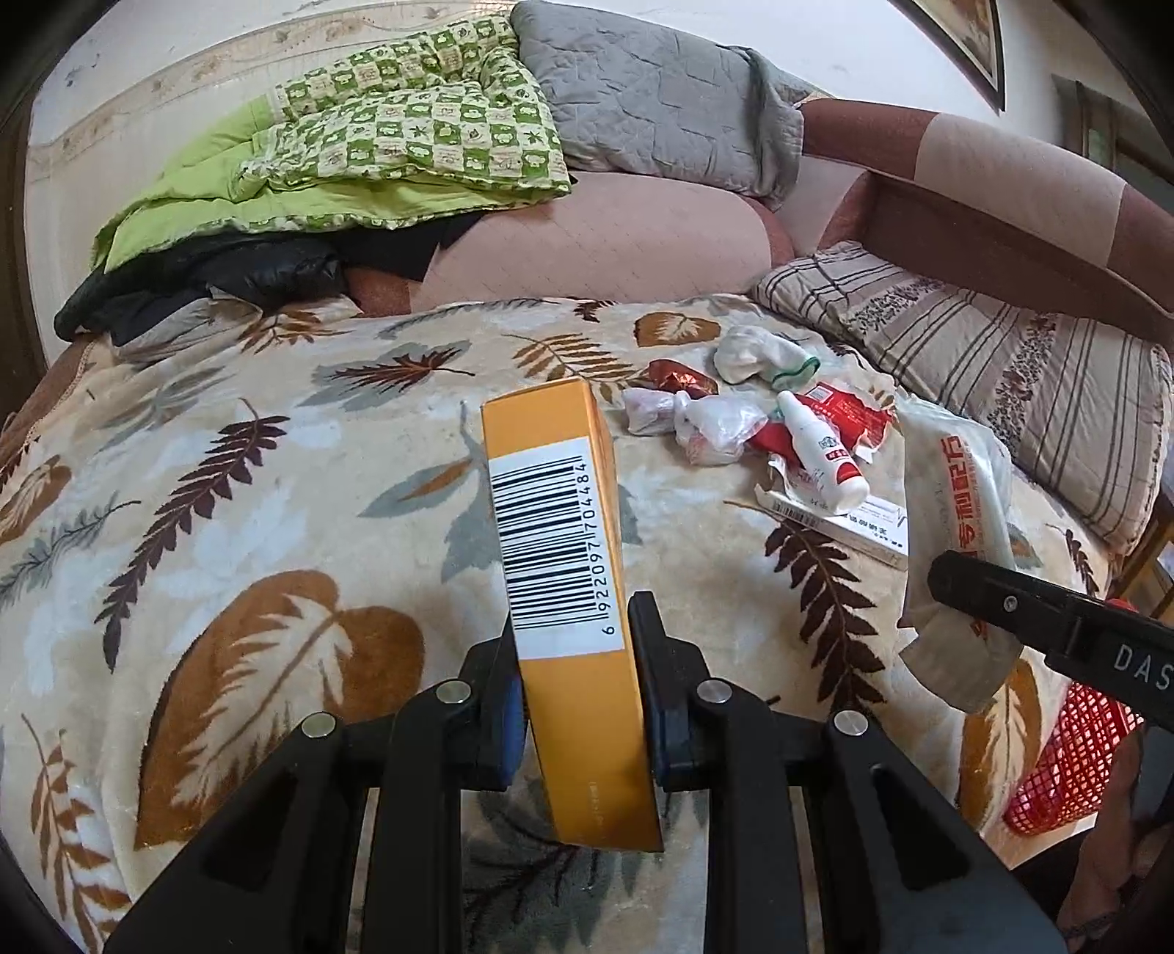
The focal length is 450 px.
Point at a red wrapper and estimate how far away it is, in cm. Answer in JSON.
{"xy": [670, 376], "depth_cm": 34.5}
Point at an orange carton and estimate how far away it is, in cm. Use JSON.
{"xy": [548, 442], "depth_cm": 9.2}
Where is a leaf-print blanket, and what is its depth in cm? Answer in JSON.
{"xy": [246, 531], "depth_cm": 20.1}
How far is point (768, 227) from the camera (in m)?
0.718
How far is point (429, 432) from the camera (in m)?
0.296
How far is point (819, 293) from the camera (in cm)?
60.6
